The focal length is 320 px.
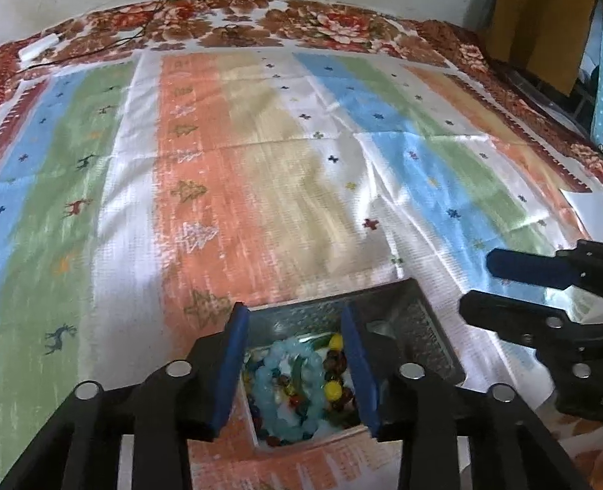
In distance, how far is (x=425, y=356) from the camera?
0.212 metres

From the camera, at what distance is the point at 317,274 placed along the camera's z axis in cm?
29.6

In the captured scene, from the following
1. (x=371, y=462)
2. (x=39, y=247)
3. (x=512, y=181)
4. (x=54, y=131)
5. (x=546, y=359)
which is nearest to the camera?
(x=546, y=359)

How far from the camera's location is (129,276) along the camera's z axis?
0.256 metres

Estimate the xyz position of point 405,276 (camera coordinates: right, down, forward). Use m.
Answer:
(0.105, 0.032, 0.306)

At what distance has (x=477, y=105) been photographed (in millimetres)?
718

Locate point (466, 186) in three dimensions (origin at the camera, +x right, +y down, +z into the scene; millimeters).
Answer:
(258, -89, 436)

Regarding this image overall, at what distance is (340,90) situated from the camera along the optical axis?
57.1 centimetres

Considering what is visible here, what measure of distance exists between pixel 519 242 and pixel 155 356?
1.528 feet

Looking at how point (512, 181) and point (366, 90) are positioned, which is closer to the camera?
point (512, 181)

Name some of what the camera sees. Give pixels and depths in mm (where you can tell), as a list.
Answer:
- pale blue bead bracelet (290, 389)
- striped cloth (198, 143): 396 mm
- small metal tin (413, 307): 226 mm

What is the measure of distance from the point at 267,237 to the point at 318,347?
0.128 meters

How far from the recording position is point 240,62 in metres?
0.596

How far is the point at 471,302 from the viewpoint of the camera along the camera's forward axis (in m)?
0.126

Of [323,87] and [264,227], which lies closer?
[264,227]

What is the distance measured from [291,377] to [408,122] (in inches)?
19.38

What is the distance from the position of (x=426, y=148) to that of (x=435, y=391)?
489 millimetres

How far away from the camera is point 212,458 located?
0.581ft
